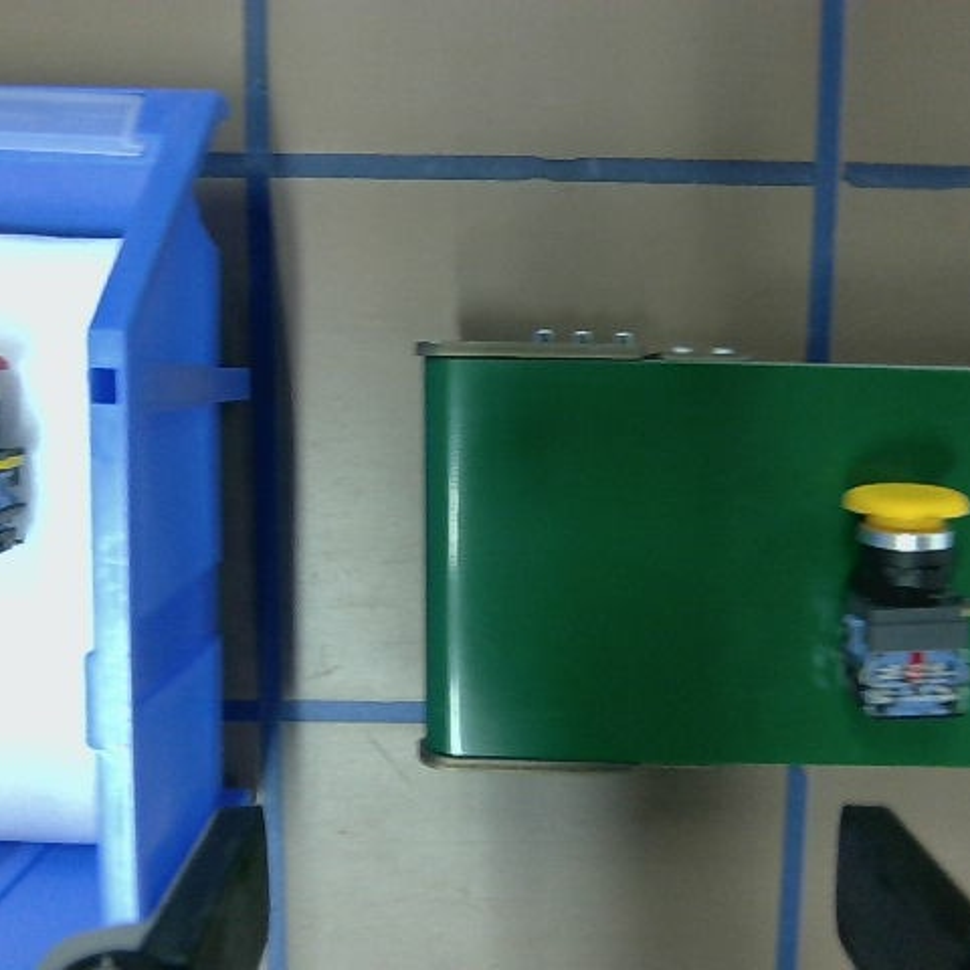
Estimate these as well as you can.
[INFO] the blue bin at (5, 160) range from camera: 0.34 m
[INFO] the blue bin lateral position vs fingertips: Left 0.19 m
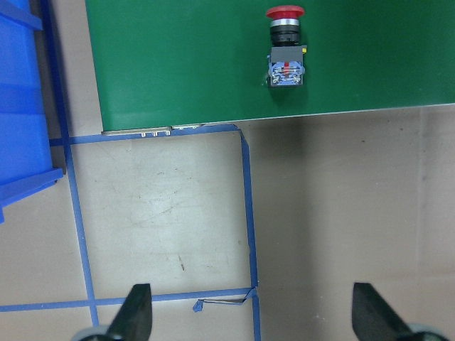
[INFO] the blue bin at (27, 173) range from camera: 0.39 m
[INFO] the blue bin lateral position vs fingertips: Left 0.25 m
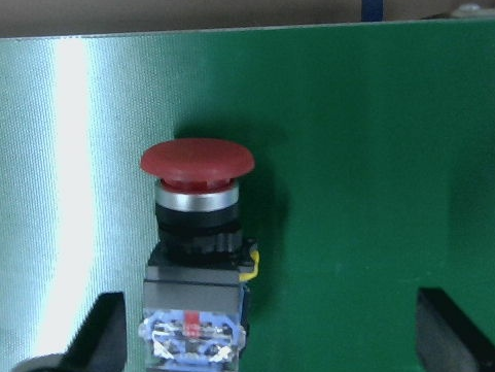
[INFO] the red button at (195, 164) range from camera: 0.16 m
